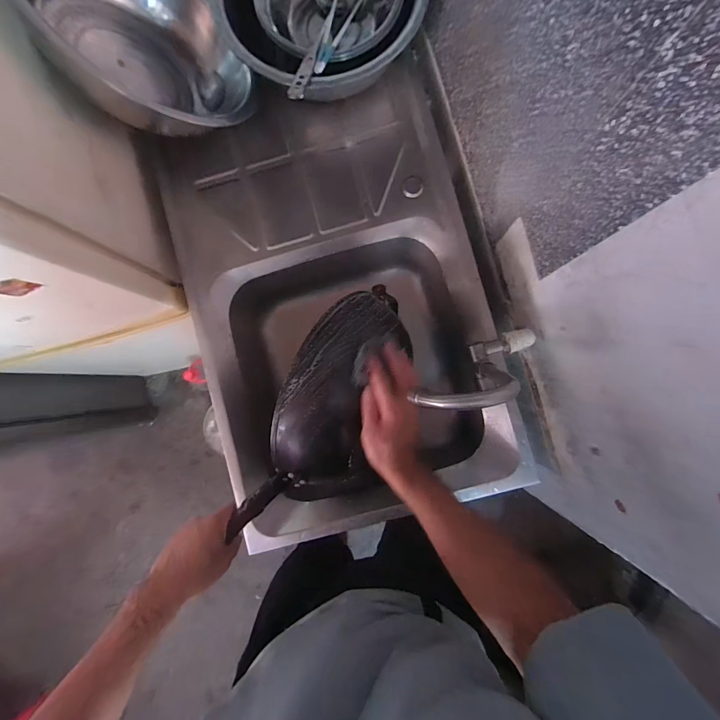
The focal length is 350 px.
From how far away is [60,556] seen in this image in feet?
5.556

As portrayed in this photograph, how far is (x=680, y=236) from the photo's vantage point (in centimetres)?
26.8

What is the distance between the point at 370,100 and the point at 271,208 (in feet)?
0.925

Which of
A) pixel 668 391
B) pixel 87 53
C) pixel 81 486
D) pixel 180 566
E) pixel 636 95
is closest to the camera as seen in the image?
pixel 636 95

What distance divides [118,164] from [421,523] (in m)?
0.733

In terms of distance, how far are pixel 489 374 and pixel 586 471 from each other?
0.203m

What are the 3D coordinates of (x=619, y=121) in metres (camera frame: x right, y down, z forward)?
(0.212, -0.195, 0.290)

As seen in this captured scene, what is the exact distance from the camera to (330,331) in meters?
0.484

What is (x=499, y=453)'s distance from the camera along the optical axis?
2.013 ft

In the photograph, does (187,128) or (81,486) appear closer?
(187,128)

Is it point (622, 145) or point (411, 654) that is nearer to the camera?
point (622, 145)

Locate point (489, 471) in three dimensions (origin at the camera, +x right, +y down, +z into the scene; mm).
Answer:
(227, 196, 621)

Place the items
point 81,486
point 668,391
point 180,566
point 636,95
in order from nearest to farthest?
point 636,95 < point 668,391 < point 180,566 < point 81,486

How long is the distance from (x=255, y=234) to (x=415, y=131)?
1.124 feet

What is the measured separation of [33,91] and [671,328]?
81.0 centimetres

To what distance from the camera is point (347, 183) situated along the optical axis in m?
0.641

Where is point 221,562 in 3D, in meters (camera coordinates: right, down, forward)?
(-0.179, 0.261, 0.458)

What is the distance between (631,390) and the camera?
365mm

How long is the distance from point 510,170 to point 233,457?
61.4 cm

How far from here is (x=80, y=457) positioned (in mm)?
1604

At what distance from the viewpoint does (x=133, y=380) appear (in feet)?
4.700

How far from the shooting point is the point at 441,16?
564mm

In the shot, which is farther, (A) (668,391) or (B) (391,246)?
(B) (391,246)
